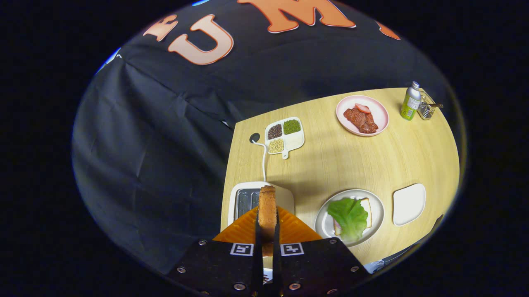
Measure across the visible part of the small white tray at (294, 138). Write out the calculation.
Real span ≈ 16.3 cm
Edge pixels: (265, 145), (303, 132)
Span in pixels = √((303 - 265)² + (145 - 132)²) = 40 px
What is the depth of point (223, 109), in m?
0.882
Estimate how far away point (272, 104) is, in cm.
79.5
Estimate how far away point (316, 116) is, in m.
0.519
